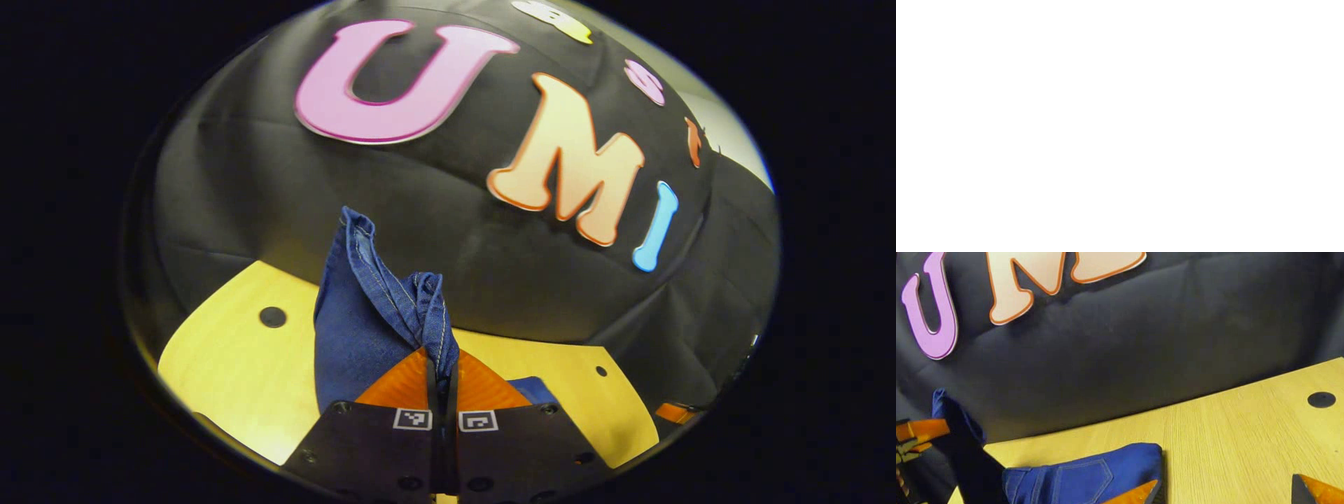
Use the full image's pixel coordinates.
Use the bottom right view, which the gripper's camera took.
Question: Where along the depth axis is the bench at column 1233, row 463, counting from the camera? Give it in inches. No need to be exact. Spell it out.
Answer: fourteen inches

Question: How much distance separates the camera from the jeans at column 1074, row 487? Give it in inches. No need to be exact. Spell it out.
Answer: sixteen inches

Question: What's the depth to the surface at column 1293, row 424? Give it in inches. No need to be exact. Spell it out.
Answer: fourteen inches

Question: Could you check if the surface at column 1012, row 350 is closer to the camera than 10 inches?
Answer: no

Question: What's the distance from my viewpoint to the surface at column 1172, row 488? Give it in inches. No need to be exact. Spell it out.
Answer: fourteen inches

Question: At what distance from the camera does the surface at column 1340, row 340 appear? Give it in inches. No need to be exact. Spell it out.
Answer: eighteen inches

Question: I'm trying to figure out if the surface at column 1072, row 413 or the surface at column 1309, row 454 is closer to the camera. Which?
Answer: the surface at column 1309, row 454

